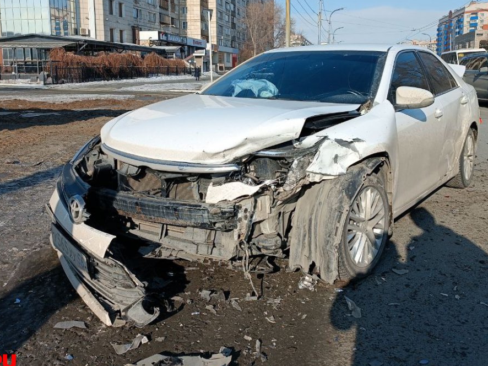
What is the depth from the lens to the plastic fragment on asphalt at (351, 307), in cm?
285.0
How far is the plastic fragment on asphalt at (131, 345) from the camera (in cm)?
247.5
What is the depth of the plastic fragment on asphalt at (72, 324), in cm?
268.6
